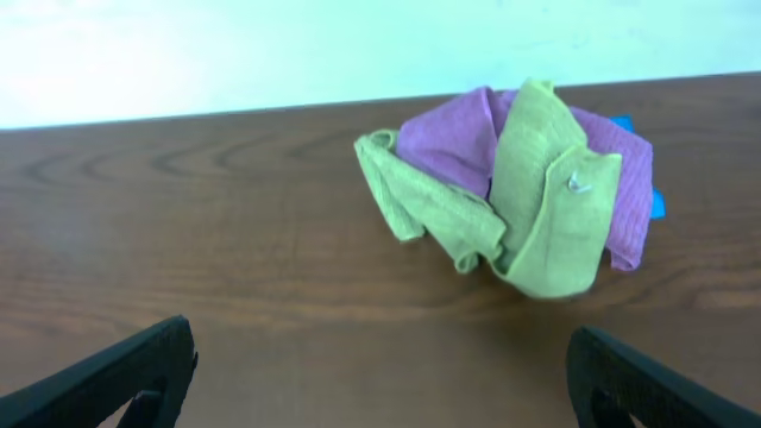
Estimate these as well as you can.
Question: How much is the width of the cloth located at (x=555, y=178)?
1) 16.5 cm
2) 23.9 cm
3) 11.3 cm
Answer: 3

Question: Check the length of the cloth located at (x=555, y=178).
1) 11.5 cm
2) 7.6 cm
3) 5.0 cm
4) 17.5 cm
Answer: 4

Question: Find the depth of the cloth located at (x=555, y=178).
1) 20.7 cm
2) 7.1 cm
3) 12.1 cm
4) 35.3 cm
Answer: 4

